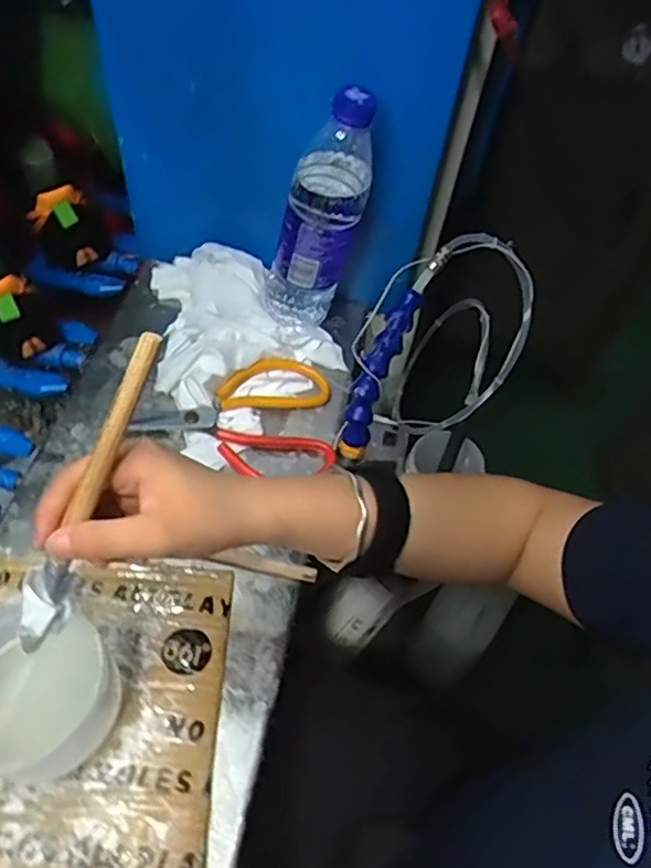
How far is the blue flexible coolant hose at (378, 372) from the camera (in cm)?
53.6
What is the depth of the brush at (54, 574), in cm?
32.9
